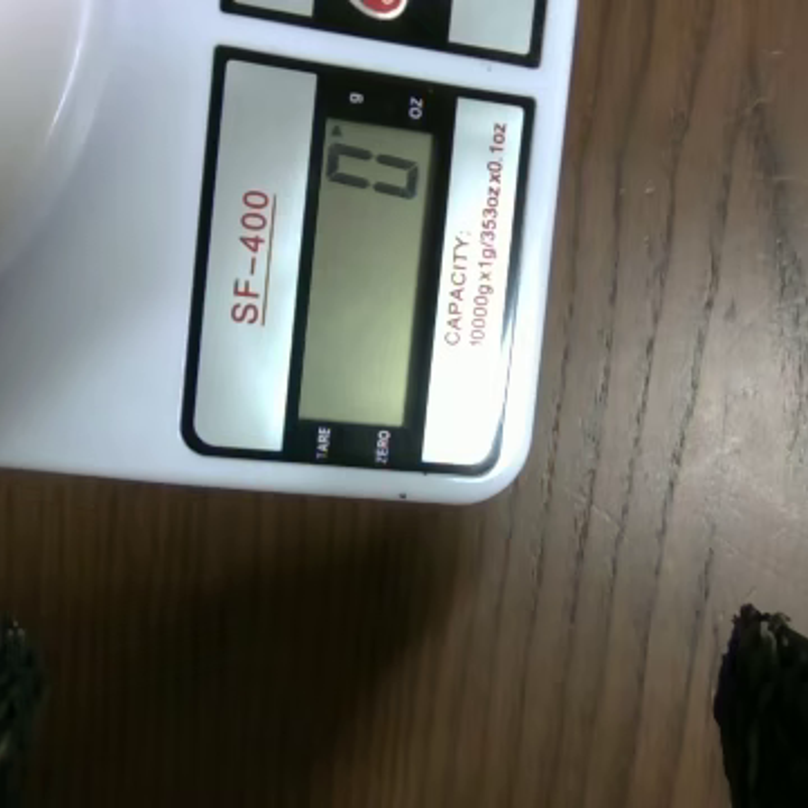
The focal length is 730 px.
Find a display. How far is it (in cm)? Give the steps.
Pixel: (373, 187)
Edges: (351, 424), (380, 127)
Apparent size = √((380 - 351)² + (424 - 127)²) = 298 px
Physical size ≈ 5.2 cm
Distance from the camera = focal length × physical size / apparent size = 730 × 5.2 / 298 = 12.7 cm
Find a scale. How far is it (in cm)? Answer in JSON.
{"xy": [250, 290], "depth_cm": 12.4}
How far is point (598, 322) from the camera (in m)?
0.149
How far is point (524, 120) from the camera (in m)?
0.130
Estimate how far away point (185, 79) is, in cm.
12.0
